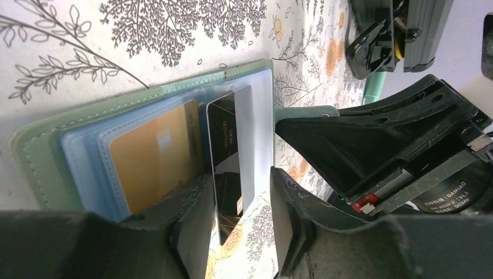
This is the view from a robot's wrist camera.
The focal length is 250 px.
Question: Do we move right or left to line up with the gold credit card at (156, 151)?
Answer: left

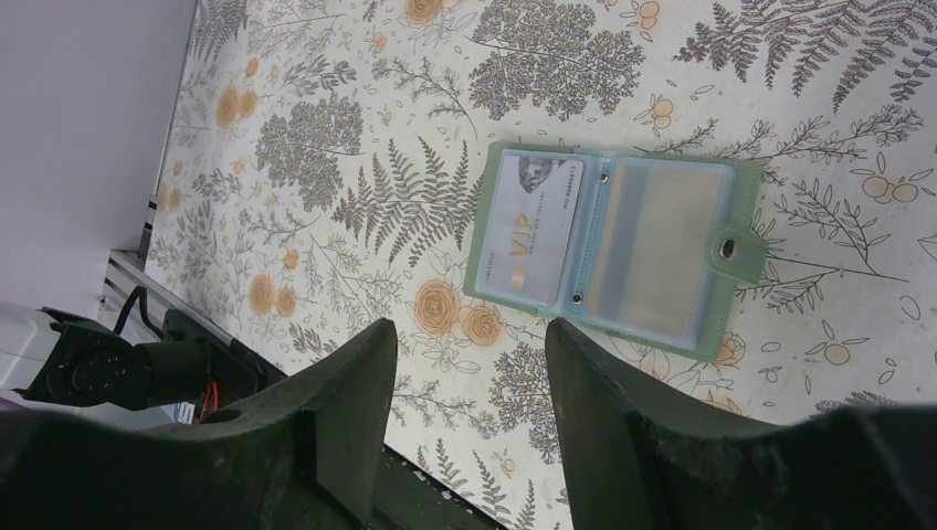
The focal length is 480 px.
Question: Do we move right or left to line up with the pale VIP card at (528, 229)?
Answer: right

